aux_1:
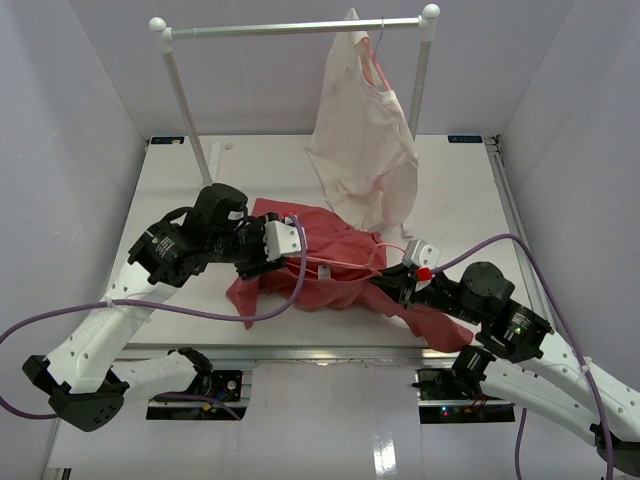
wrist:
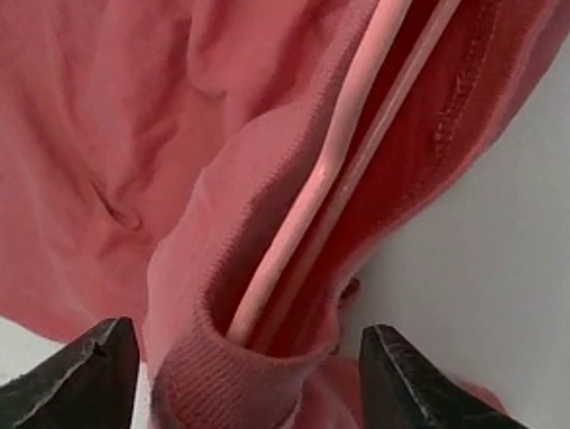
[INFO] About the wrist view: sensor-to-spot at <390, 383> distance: 11.2 cm.
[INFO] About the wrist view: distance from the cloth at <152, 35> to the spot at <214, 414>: 31.7 cm.
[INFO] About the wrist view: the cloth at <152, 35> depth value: 41.1 cm.
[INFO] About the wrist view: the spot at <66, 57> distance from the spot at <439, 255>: 24.0 cm.
